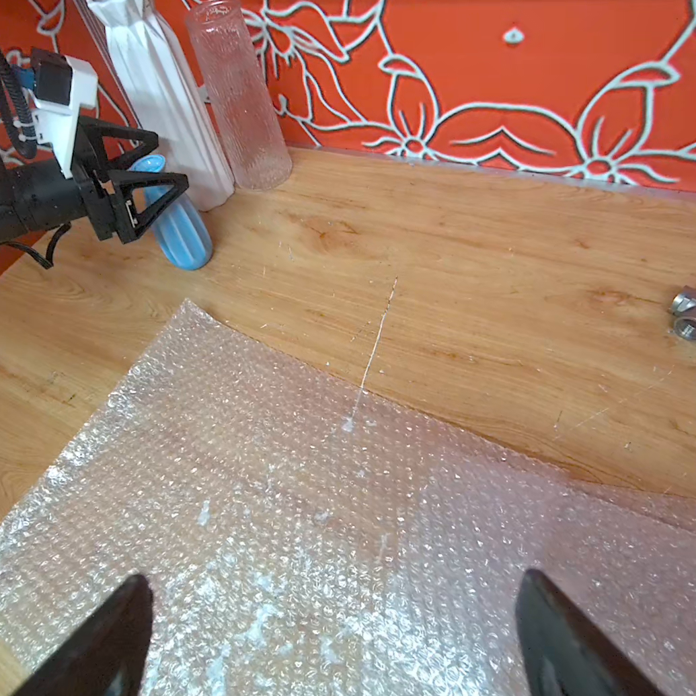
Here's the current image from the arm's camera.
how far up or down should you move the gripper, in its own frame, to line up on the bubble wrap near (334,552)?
down by 20.3 cm
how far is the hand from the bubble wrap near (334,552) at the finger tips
around 27.1 cm
